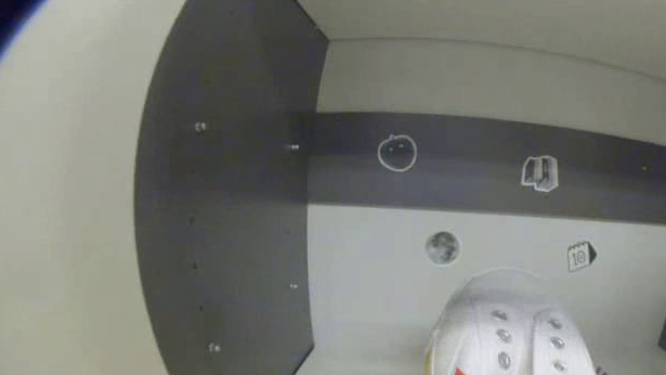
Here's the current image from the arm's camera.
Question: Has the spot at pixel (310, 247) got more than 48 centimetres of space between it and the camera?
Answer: no

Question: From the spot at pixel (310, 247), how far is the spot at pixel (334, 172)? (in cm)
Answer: 6.8

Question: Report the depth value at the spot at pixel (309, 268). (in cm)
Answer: 27.4

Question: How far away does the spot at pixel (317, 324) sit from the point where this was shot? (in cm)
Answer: 27.5

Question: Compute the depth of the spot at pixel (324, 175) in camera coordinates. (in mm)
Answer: 267

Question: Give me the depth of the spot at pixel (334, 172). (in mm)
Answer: 265

